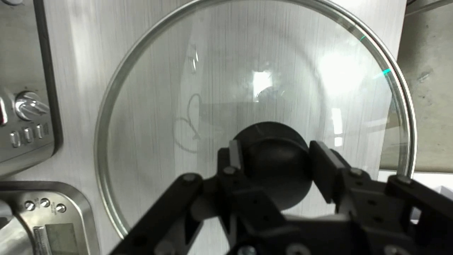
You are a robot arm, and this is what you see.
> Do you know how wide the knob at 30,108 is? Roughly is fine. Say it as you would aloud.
twenty-nine millimetres
